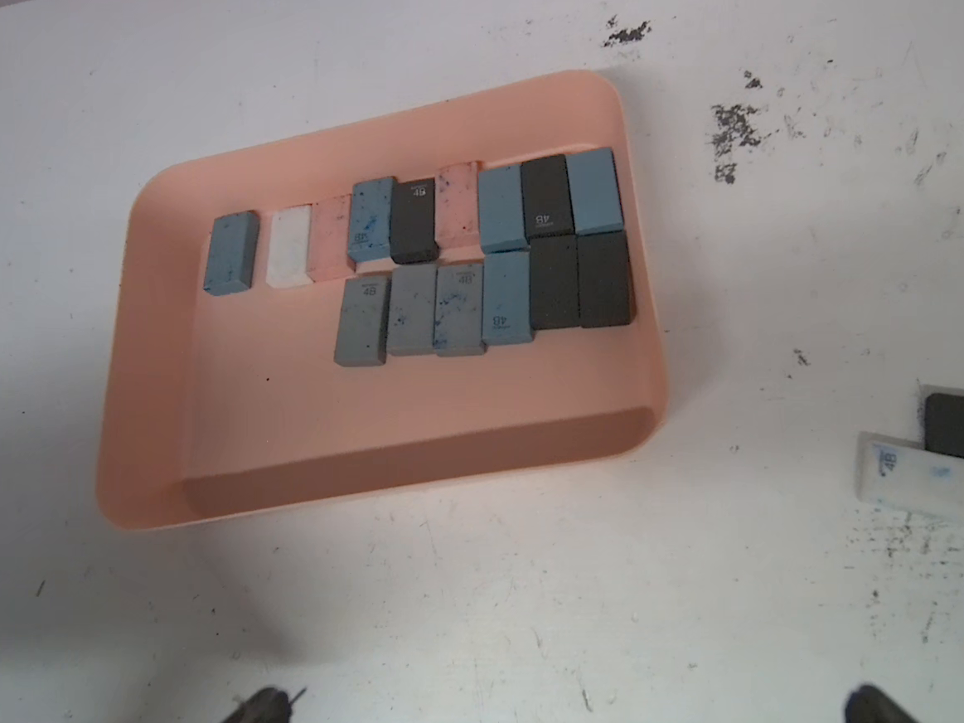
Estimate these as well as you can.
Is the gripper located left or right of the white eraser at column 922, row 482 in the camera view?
Left
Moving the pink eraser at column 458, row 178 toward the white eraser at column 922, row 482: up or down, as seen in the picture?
Down
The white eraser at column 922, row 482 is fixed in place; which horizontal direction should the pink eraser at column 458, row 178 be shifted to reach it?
Right
